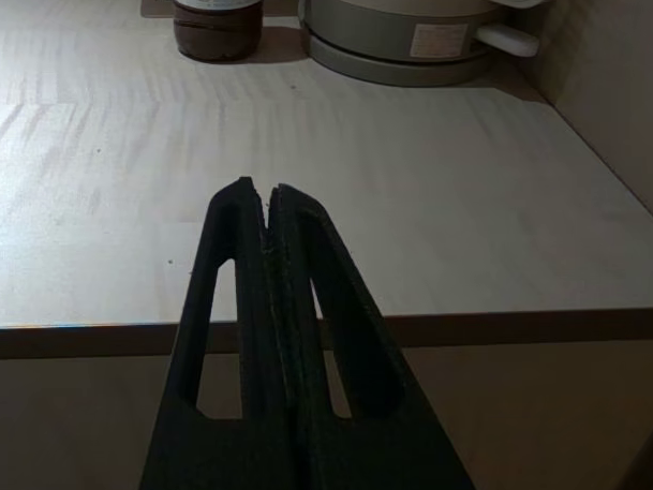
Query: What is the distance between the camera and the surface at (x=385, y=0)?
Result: 0.439 m
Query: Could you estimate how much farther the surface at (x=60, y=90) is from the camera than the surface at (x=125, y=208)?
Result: 0.090 m
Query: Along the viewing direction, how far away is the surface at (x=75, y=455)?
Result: 0.319 m
